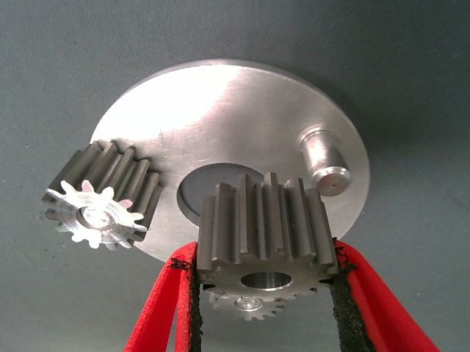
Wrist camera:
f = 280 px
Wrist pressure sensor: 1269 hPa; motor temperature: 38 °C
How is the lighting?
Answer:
Dim, with some bright glare
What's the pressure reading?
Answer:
The pressure sensor reads 1269 hPa.
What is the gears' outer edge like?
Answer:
It is ridged with evenly spaced teeth.
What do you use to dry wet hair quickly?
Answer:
A hair dryer
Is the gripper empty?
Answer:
No, it is holding a gear.
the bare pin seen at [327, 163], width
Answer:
approx. 0.5in
